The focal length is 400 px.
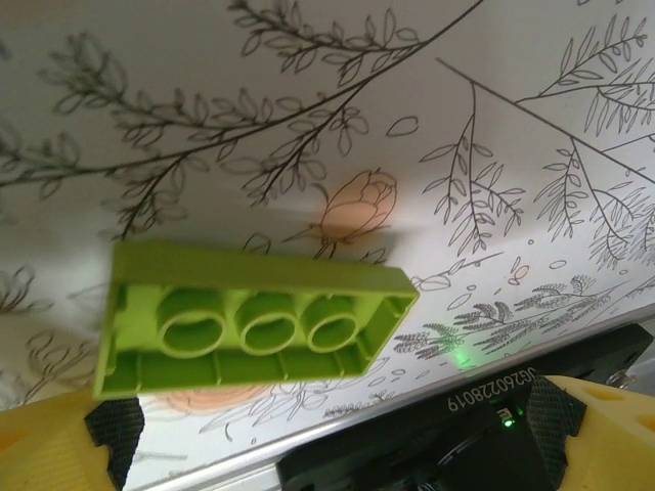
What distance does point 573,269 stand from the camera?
5.69 inches

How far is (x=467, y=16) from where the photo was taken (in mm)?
69

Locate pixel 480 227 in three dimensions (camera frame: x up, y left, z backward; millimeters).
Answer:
(5, -41, -109)

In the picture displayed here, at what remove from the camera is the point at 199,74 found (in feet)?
0.197

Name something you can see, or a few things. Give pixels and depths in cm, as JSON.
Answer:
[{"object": "green brick", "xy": [251, 322], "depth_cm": 8.2}]

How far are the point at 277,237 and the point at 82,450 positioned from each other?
54 mm

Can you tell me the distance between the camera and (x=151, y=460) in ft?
0.404

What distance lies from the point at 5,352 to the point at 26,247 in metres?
0.027

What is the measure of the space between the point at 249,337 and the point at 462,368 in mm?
110

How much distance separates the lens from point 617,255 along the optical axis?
15.0cm

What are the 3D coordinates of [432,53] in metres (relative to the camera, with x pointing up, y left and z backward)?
(0.035, -0.018, -0.072)

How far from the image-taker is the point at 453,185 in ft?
0.311

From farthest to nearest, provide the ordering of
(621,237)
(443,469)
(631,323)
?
(631,323), (443,469), (621,237)

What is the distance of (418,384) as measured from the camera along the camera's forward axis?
0.158 m

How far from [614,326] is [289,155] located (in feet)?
0.682

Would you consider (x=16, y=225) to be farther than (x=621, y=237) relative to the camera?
No

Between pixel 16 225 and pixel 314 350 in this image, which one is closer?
pixel 16 225

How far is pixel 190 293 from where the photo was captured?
0.077 metres
